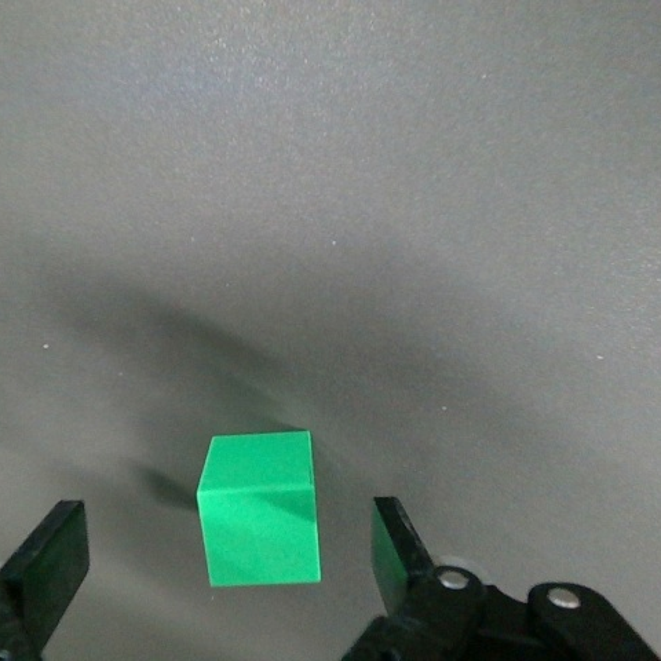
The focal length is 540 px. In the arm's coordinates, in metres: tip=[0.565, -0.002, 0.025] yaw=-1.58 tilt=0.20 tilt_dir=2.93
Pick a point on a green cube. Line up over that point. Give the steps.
Green cube: at (262, 510)
Going straight down, the gripper lands at: (231, 538)
Offset right in the picture ≈ 0.010 m
Offset up in the picture ≈ 0.011 m
Picture right, in the arm's axes = (cos(yaw), sin(yaw)) = (cos(-1.58), sin(-1.58)) = (-0.009, -1.000)
Picture up, in the arm's axes = (-sin(yaw), cos(yaw)) = (1.000, -0.009)
Move = offset right * picture right + offset up * picture up = 0.010 * (-0.009, -1.000) + 0.011 * (1.000, -0.009) = (0.011, -0.010) m
Goal = tip + move = (0.565, -0.002) + (0.011, -0.010) = (0.576, -0.012) m
Length of the move = sqrt(0.011^2 + (-0.010)^2) = 0.015 m
Lined up before moving (within 0.02 m)? 0.015 < 0.02, so yes
